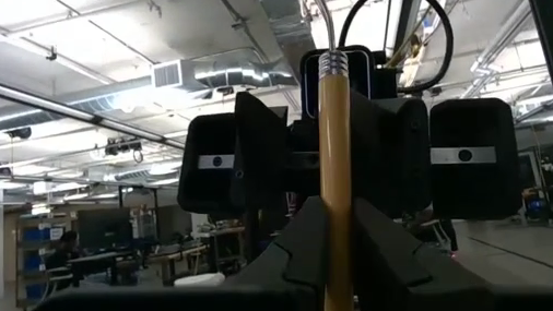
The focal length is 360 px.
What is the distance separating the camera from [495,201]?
6.34 inches

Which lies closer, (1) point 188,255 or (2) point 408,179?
(2) point 408,179

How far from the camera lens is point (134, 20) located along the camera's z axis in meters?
3.264

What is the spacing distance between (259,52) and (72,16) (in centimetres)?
171.4

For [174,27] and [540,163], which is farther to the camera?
[540,163]

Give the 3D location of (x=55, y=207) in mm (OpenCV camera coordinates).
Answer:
(-3218, 767, 5416)

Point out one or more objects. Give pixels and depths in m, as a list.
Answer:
- orange-handled spoon (333, 139): 0.103 m

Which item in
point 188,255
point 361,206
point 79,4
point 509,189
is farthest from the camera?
point 188,255

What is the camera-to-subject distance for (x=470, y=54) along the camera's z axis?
4.401 metres

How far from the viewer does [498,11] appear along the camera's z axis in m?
3.601

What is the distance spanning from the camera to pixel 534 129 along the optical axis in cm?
529.2

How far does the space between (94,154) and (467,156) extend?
20.095 ft

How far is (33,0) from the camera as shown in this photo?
2936 mm

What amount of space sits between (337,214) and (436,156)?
4.22 inches

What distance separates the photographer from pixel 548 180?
507.1 cm

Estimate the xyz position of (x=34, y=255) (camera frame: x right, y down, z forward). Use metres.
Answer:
(-3.375, 1.409, 5.215)

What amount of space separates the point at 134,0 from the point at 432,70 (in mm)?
3779

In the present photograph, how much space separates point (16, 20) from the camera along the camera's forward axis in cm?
313.6
